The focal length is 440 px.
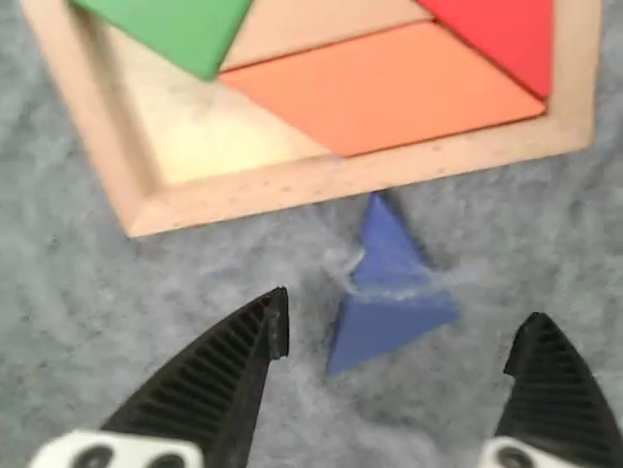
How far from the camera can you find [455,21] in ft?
0.310

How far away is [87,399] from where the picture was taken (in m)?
0.161

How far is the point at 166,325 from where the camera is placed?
0.146m

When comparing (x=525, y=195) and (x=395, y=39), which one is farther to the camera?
(x=525, y=195)

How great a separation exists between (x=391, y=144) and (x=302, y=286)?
0.054 m

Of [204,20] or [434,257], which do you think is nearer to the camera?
[204,20]

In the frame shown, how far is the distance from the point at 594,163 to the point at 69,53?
0.133 m

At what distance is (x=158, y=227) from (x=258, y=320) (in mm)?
38

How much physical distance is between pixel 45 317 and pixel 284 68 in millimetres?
114

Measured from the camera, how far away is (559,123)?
10.5cm

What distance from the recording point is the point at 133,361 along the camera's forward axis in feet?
0.502

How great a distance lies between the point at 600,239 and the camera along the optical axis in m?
0.128

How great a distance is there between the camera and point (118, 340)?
0.490 ft

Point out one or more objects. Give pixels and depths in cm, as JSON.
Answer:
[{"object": "blue triangle", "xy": [384, 293], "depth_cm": 13.3}, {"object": "tray", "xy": [341, 177], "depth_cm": 11.2}]

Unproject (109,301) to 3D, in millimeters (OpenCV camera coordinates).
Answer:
(-68, 22, 142)

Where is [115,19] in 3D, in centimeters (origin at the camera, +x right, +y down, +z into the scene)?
(-4.5, -4.7, 9.6)

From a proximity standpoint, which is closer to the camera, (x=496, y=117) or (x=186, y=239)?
(x=496, y=117)

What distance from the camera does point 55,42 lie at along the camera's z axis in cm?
9.9
